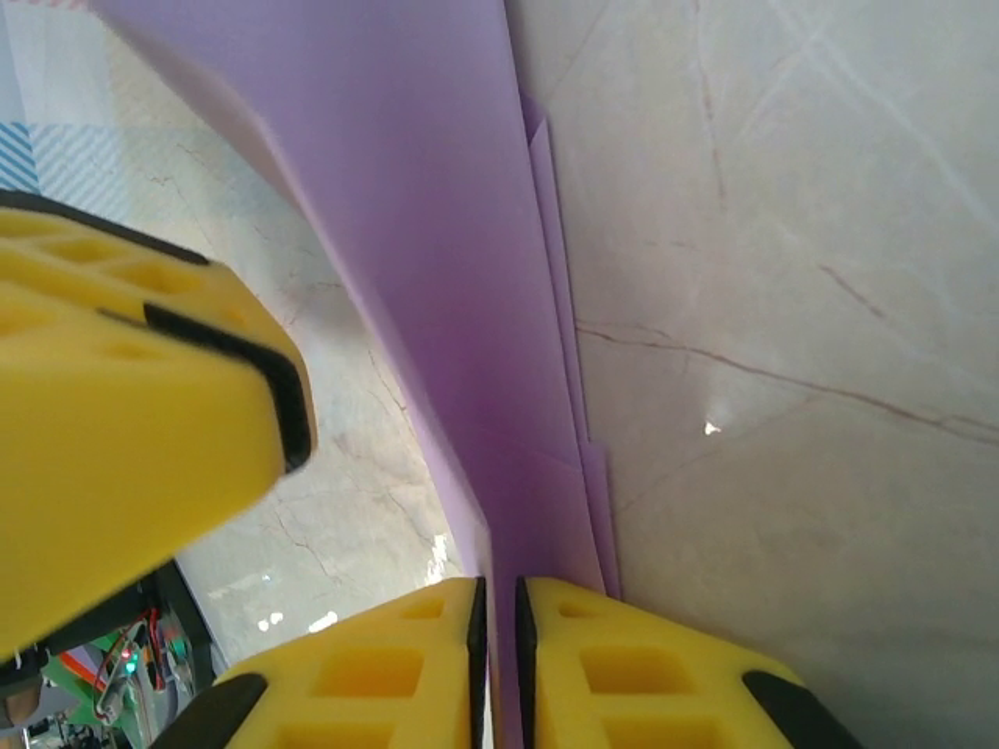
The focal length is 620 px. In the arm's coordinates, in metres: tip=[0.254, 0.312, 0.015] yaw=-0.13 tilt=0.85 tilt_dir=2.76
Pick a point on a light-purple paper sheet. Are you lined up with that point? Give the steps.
Light-purple paper sheet: pixel (380, 113)
Spot straight below the gripper: (501, 607)
Gap right in the picture ≈ -0.017 m
Gap up in the picture ≈ 0.071 m
Picture right, in the arm's axes = (cos(yaw), sin(yaw)) = (cos(-0.13), sin(-0.13)) = (0.992, -0.130)
Picture up, in the arm's axes = (-sin(yaw), cos(yaw)) = (0.130, 0.992)
Move = gap right · picture right + gap up · picture up = -0.017 · (0.992, -0.130) + 0.071 · (0.130, 0.992) = (-0.008, 0.073) m
Goal = tip + move = (0.254, 0.312) + (-0.008, 0.073) = (0.246, 0.385) m
Length of the move = √((-0.008)² + 0.073²) = 0.073 m
Lined up (within 0.02 m)? 0.073 ≥ 0.02, so no
